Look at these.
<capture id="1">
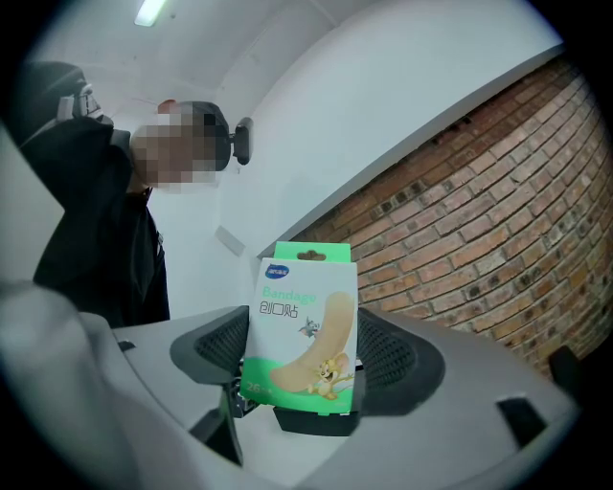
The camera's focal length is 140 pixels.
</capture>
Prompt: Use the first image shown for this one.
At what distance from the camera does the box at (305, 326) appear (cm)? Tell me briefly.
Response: 8.1 cm or so.

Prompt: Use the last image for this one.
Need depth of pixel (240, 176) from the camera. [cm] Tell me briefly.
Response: 118.8 cm or so.

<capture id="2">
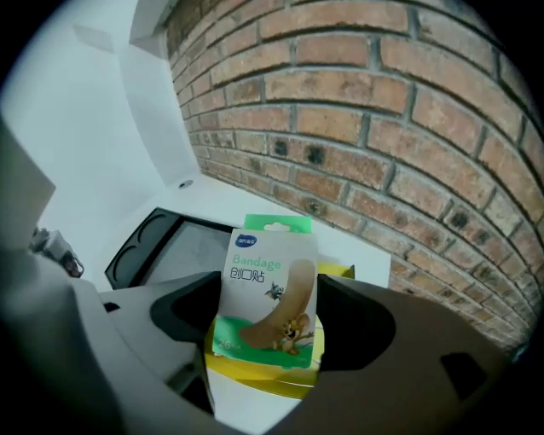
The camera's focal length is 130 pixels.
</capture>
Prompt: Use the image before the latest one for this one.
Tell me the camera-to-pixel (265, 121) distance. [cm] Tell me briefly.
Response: Roughly 109.2 cm from the viewpoint.

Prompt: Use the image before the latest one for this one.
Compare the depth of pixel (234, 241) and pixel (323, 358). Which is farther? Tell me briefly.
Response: It's pixel (234, 241).

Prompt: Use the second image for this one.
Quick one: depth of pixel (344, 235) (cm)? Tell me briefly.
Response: Estimated at 28.0 cm.

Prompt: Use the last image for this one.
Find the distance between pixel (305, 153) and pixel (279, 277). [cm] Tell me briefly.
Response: About 23.0 cm.

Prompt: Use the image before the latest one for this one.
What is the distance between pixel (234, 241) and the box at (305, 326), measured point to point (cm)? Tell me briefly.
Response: The distance is about 94.5 cm.

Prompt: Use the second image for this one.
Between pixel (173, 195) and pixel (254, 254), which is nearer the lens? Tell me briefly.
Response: That would be pixel (254, 254).

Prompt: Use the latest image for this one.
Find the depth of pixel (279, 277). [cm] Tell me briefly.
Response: I'd estimate 8.1 cm.

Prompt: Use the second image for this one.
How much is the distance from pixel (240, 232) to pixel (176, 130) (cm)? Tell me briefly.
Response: Around 65.4 cm.

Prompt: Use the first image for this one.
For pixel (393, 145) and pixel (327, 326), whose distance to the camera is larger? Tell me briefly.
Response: Looks like pixel (393, 145).

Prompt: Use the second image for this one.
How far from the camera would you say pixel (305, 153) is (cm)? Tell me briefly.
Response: 23.0 cm from the camera.

